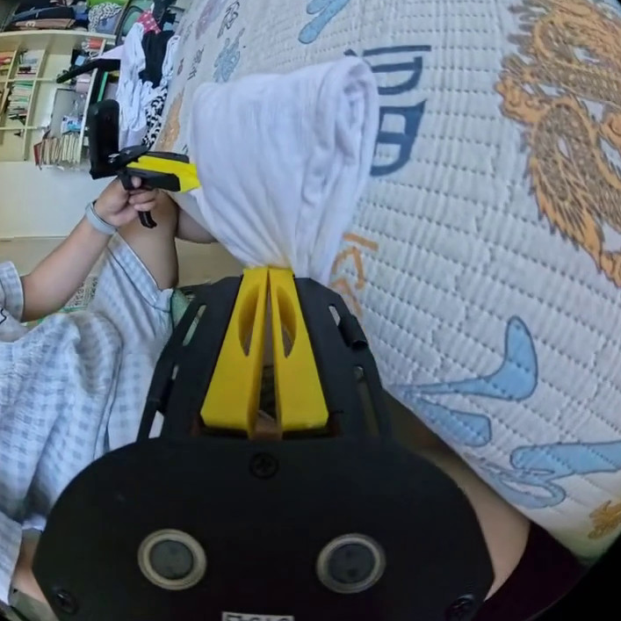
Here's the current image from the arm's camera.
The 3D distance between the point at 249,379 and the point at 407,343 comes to 8.3 cm.
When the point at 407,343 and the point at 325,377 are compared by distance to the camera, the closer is the point at 325,377.
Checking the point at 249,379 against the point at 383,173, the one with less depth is the point at 249,379.
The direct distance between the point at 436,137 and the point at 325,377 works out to 11.3 cm.
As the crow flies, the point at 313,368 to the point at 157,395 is 4.8 cm.
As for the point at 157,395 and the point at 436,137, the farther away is the point at 436,137.
